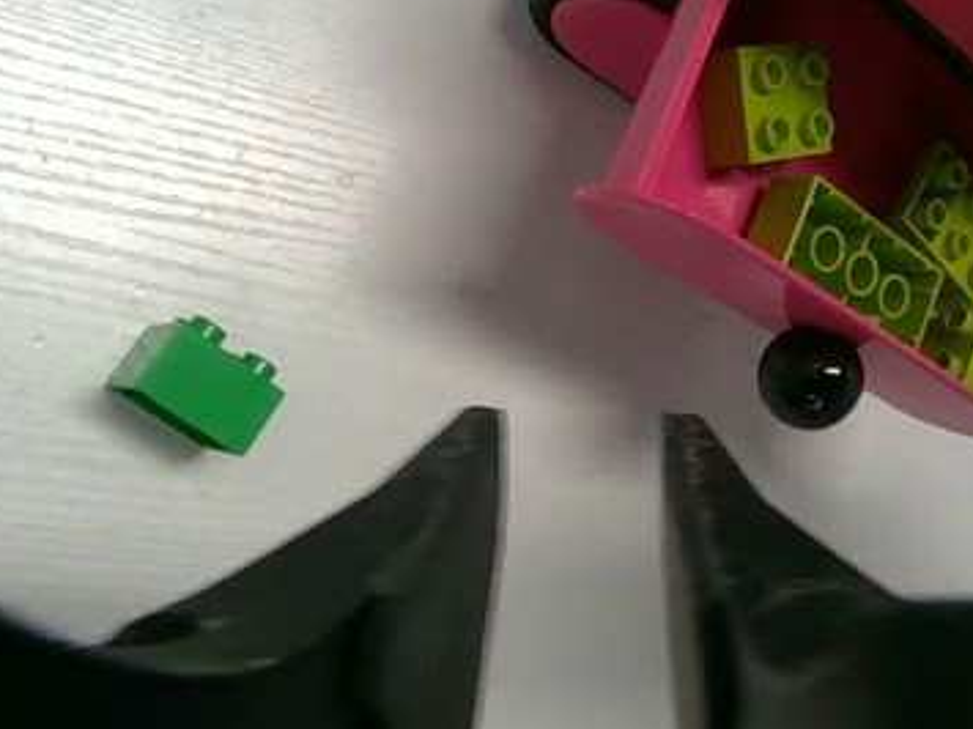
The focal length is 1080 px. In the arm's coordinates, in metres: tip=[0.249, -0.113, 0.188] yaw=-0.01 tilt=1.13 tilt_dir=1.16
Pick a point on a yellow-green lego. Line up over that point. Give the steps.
Yellow-green lego: at (763, 97)
Spot straight below the gripper: (219, 429)
Gap right in the picture ≈ 0.120 m
Gap up in the picture ≈ 0.090 m
Picture right, in the arm's axes = (cos(yaw), sin(yaw)) = (cos(-0.01), sin(-0.01)) = (1.000, -0.010)
Picture up, in the arm's axes = (-sin(yaw), cos(yaw)) = (0.010, 1.000)
Move = gap right * picture right + gap up * picture up = 0.120 * (1.000, -0.010) + 0.090 * (0.010, 1.000) = (0.121, 0.089) m
Target = tip + move = (0.249, -0.113) + (0.121, 0.089) = (0.370, -0.024) m
Distance to move = sqrt(0.121^2 + 0.089^2) = 0.150 m
Already lined up (within 0.02 m)? 0.150 >= 0.02, so no
